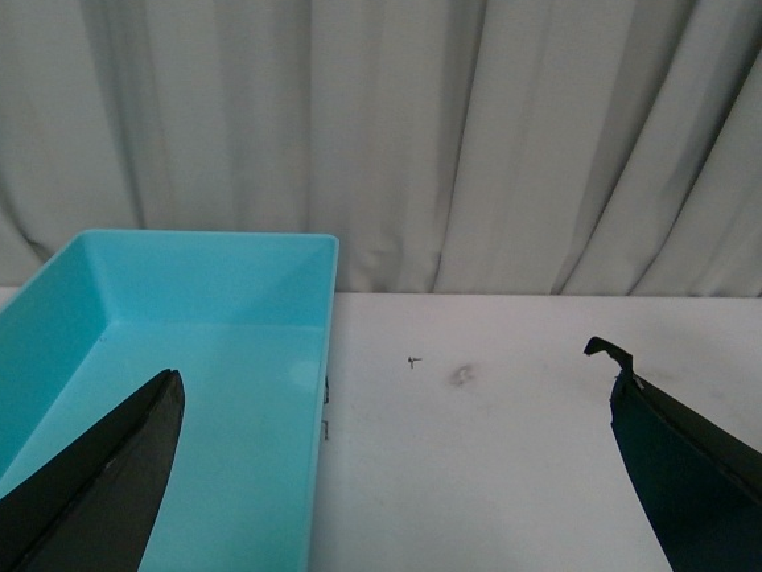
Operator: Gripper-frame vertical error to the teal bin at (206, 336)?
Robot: The TCP, moving up or down in the gripper's own frame to center on the teal bin at (206, 336), needs to go 0.245m down.
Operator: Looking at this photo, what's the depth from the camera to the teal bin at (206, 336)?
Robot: The camera is separated from the teal bin at (206, 336) by 0.507m.
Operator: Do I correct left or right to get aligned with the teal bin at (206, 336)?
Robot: To grasp the teal bin at (206, 336), the jaws have to slide left.
